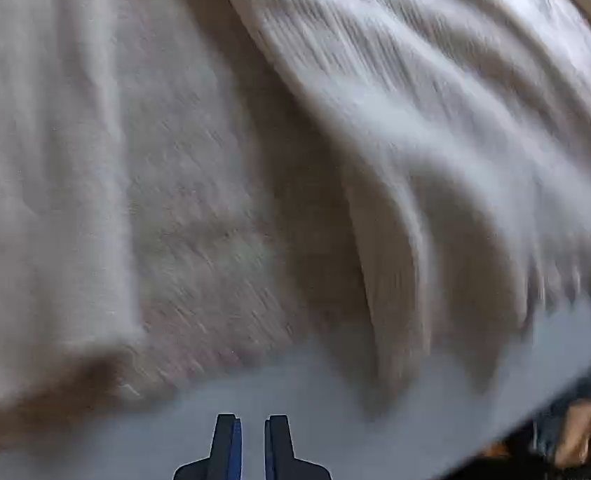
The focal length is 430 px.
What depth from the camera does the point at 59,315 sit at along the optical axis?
0.12 metres

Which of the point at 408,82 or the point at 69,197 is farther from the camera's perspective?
the point at 408,82

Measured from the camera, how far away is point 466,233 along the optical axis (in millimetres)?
173

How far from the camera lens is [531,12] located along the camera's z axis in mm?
269

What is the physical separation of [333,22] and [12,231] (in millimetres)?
144

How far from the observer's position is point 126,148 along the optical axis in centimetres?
13.1

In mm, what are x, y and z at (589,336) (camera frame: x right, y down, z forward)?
(186, 50, 219)

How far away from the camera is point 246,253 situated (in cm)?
13.9

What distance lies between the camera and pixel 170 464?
0.12 m

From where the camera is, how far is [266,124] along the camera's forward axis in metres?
0.15

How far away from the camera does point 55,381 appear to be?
11.3 cm

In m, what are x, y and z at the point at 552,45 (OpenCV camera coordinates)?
(0.190, -0.151, 0.255)

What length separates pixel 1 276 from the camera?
0.11 meters

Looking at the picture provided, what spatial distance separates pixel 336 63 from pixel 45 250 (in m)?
0.12

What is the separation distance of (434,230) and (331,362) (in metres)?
0.07

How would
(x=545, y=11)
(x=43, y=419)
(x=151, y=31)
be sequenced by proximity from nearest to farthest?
(x=43, y=419) → (x=151, y=31) → (x=545, y=11)

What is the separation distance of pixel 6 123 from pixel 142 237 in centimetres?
6.4

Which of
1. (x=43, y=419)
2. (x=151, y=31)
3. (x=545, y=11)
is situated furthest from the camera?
(x=545, y=11)

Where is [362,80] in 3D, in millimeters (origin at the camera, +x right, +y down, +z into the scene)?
(27, -64, 162)

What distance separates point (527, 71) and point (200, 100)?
19.7cm

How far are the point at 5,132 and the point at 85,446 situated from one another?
109 millimetres

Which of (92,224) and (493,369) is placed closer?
(92,224)

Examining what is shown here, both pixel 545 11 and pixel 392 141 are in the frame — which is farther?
pixel 545 11
